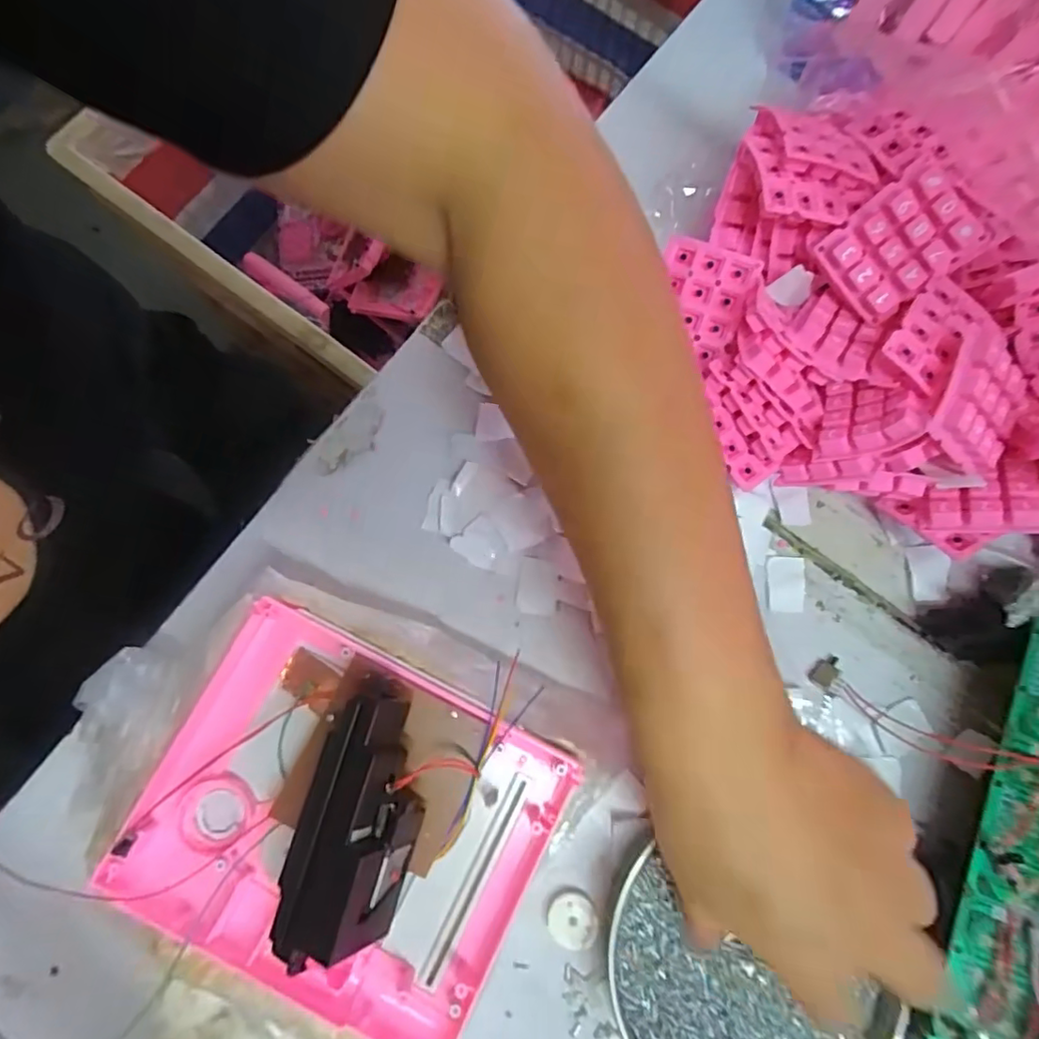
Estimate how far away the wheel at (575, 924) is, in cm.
27.9
